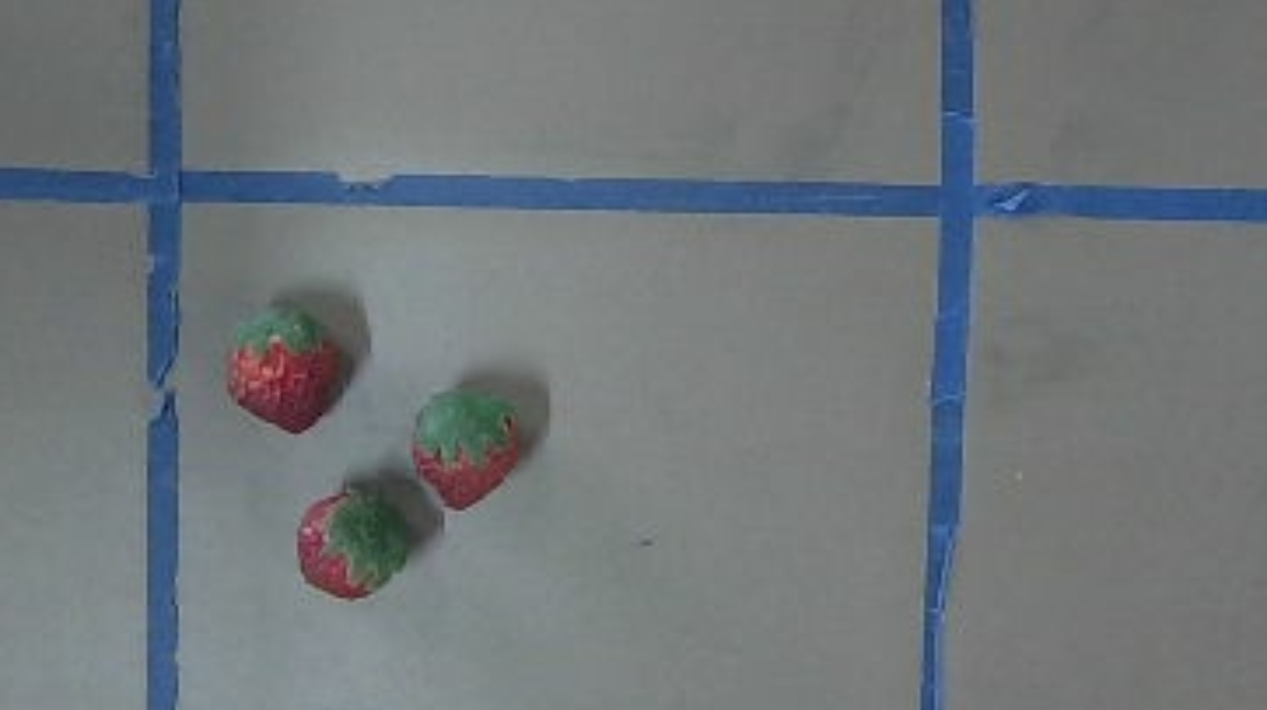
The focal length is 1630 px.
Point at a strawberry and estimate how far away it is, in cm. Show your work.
Pixel: (288, 365)
Edges: (242, 327), (326, 411)
Apparent span = √((326 - 242)² + (411 - 327)²) = 119 px
True span ≈ 3.6 cm
Depth = focal length · true span / apparent span = 1630 · 3.6 / 119 = 49.3 cm
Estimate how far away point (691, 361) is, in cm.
50.0
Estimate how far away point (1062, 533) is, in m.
0.501
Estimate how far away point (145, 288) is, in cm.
50.2
